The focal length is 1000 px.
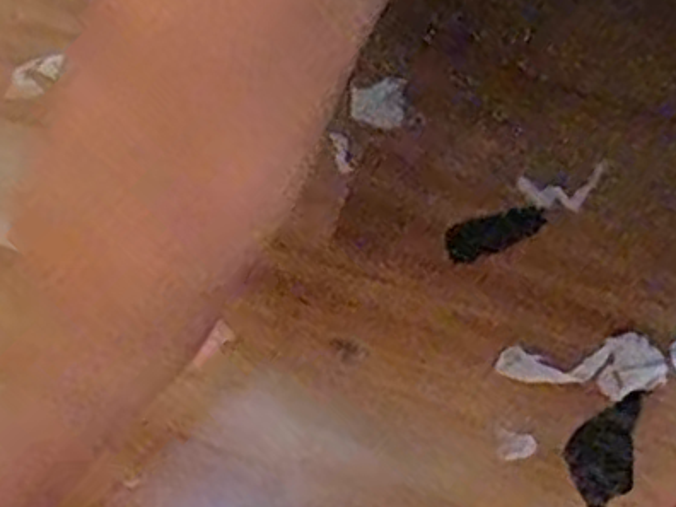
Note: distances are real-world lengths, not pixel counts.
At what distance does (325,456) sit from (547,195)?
21.9 centimetres

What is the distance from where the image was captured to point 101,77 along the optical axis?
0.328m

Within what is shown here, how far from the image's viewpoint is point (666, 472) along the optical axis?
60.4 cm

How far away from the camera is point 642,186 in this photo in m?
0.652

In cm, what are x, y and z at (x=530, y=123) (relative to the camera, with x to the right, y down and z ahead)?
(12.6, -8.5, 65.4)

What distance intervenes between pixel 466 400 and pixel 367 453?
6.9 centimetres

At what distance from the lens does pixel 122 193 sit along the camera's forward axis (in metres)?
0.620

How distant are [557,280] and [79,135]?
31.4 cm

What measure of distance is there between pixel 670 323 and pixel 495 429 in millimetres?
131

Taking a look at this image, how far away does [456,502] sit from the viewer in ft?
1.960

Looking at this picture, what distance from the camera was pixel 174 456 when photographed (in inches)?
23.54

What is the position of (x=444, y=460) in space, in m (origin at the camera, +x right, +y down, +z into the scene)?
(0.065, 0.125, 0.606)

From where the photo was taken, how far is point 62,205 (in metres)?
0.617

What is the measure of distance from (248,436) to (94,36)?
0.339m

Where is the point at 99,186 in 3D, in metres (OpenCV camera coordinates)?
(-0.147, -0.041, 0.621)

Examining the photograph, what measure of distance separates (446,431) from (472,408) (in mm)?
21

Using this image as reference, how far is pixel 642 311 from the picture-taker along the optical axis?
2.072ft

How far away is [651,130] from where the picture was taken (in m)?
0.658
